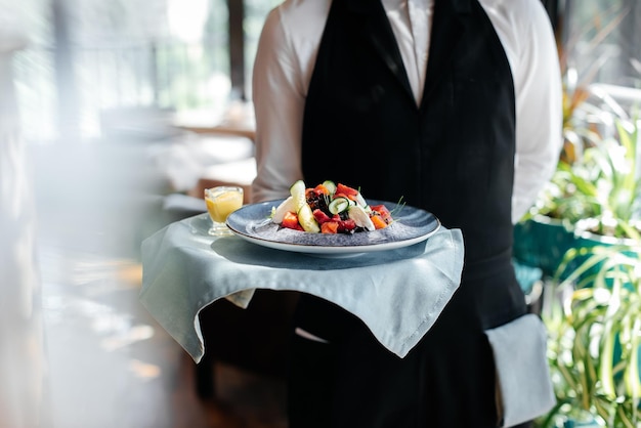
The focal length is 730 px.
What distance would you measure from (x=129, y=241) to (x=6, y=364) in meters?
2.43

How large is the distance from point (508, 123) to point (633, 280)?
82 centimetres

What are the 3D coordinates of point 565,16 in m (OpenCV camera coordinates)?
(0.92, -0.74, 2.72)

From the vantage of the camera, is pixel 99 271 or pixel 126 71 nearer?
pixel 99 271

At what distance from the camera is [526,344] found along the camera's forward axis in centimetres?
145

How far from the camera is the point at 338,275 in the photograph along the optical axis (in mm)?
898

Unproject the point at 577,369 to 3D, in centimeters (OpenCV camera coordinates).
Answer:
(74, 44, 209)

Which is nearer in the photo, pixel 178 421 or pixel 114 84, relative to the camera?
pixel 178 421

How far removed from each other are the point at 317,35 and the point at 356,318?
54 centimetres

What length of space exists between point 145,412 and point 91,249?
5.07ft

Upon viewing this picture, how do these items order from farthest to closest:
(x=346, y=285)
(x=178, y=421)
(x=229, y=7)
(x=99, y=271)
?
(x=229, y=7), (x=99, y=271), (x=178, y=421), (x=346, y=285)

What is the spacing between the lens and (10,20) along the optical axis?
223cm

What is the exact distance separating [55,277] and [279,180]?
2.33 meters

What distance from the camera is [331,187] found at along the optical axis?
44.4 inches

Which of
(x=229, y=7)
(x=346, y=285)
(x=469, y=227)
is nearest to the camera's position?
(x=346, y=285)

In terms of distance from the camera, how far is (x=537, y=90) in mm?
1431

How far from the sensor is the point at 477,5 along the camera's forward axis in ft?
4.58

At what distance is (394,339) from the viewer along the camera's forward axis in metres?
0.94

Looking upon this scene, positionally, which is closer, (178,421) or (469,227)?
(469,227)

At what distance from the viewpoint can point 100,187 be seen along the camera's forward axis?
419 centimetres

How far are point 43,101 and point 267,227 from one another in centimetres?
449

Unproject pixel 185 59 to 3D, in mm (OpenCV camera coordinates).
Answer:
(-1245, -1425, 6738)

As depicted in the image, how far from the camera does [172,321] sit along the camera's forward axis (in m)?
0.94
